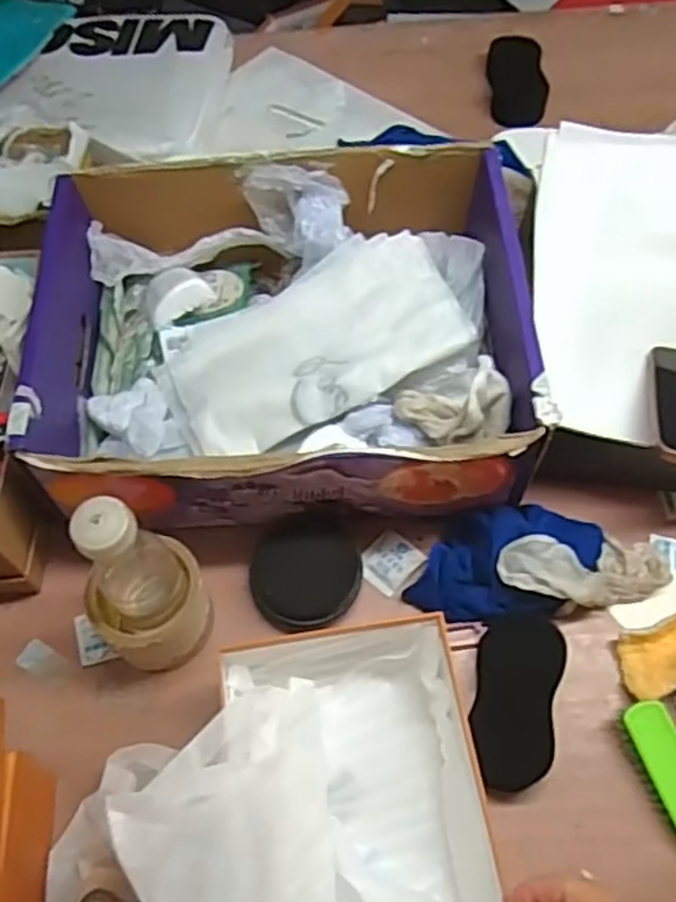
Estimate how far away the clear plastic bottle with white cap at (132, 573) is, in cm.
58.0
